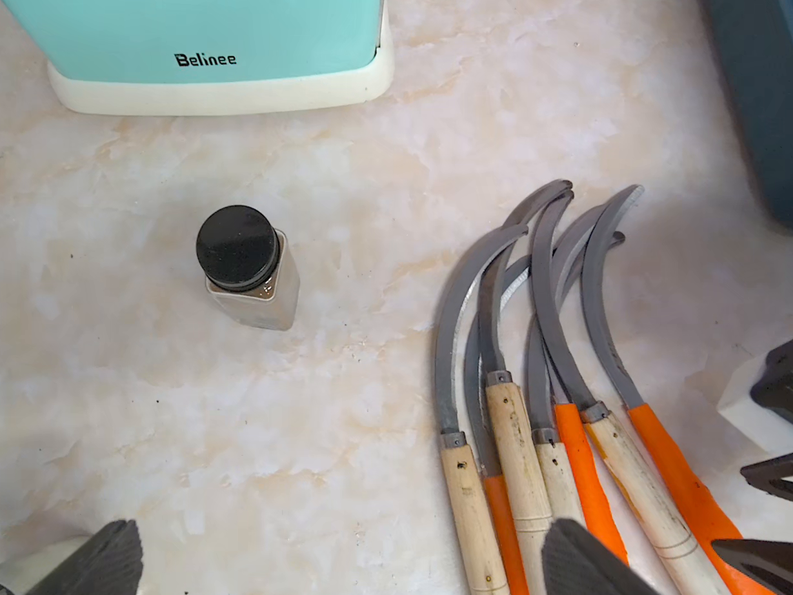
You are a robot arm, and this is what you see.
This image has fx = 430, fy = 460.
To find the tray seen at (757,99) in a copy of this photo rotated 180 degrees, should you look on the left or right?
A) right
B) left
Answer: B
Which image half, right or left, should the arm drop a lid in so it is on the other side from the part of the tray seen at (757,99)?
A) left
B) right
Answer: A
